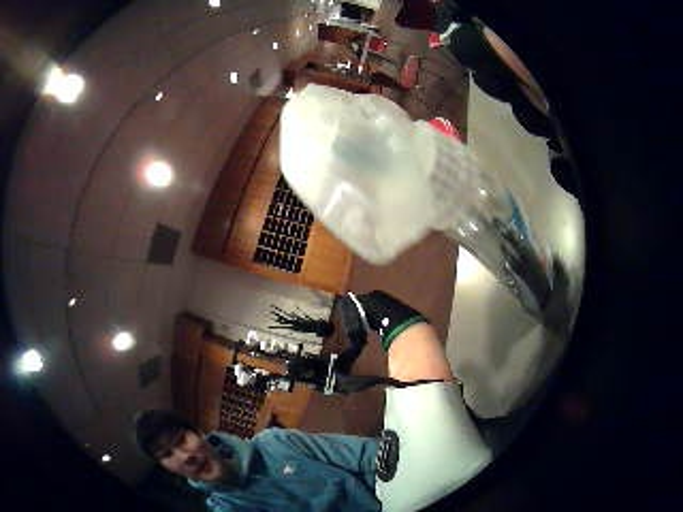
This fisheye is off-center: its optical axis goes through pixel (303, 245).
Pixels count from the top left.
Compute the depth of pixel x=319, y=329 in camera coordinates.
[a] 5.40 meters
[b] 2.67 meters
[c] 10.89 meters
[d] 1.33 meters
[b]
